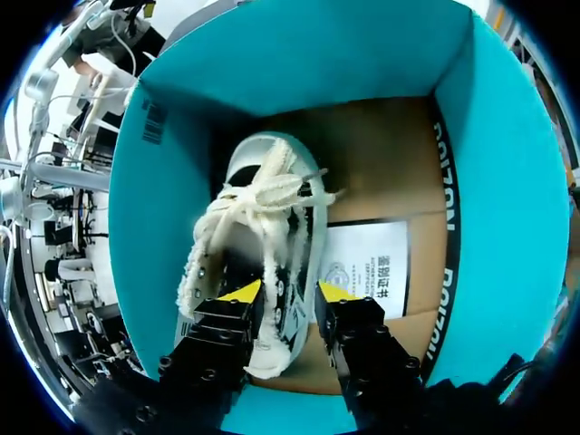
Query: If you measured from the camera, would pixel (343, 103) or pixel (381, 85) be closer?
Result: pixel (381, 85)
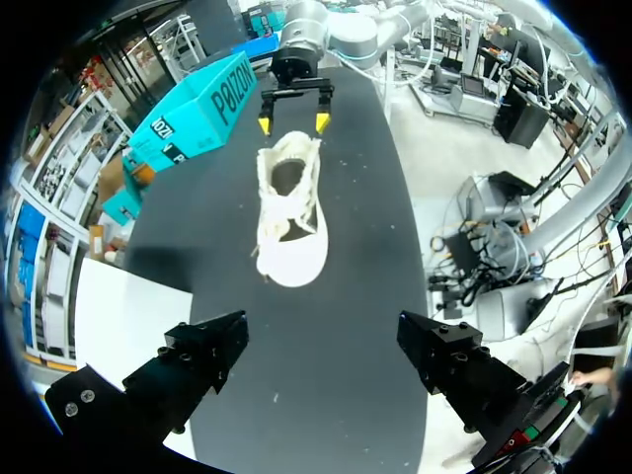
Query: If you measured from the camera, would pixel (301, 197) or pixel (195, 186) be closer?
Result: pixel (301, 197)
